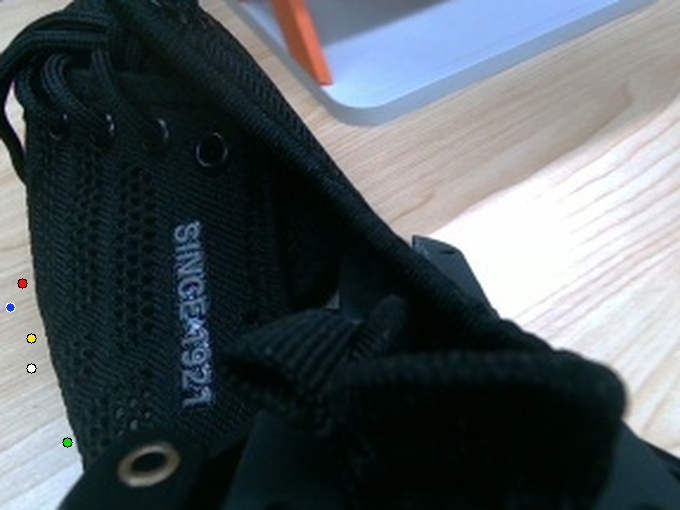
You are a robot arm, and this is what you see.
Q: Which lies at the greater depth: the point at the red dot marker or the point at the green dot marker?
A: The point at the red dot marker
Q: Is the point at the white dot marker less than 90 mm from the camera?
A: No
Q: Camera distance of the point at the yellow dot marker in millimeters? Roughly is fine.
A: 218 mm
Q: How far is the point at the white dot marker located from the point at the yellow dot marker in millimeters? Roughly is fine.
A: 17 mm
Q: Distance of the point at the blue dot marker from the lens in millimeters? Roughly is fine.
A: 227 mm
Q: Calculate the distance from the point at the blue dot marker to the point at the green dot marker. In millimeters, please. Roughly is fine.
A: 75 mm
